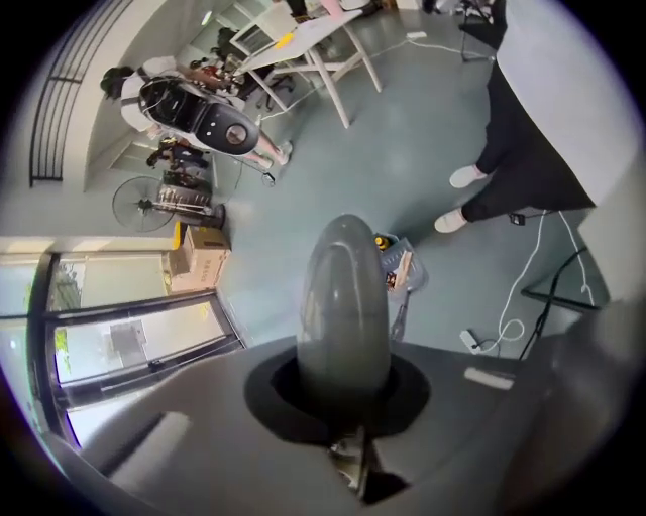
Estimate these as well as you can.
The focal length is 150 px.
Q: Depth of the spot at (347, 381) from the viewer? [mm]
A: about 65 mm
Q: How far would I have to move to get from the spot at (391, 258) to the spot at (240, 182) in a straight line? [mm]
A: about 1901 mm
Q: Please tell me whether the spot at (240, 182) or the spot at (387, 129) is farther from the camera.
A: the spot at (240, 182)
Q: I'd like the distance from the camera to the spot at (305, 164). [mm]
A: about 1199 mm
Q: I want to know how far the spot at (387, 129) is from the spot at (305, 164). [mm]
A: about 712 mm
Q: Work out how far the spot at (347, 381) is from the spot at (231, 253). [mm]
A: about 2041 mm
Q: From the camera's point of view, is the spot at (303, 252) more than 2000 mm away?
A: no
